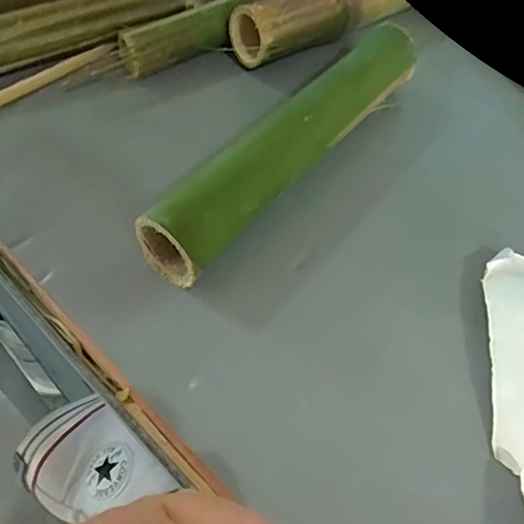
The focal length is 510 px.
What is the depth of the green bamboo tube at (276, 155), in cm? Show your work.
Endpoints: (152, 267), (403, 28)
Actual size ≈ 15.5 cm
Size in pixels = √((403 - 152)² + (267 - 28)²) = 347 px
Distance from the camera = focal length · actual size / size in pixels = 510 · 15.5 / 347 = 22.8 cm
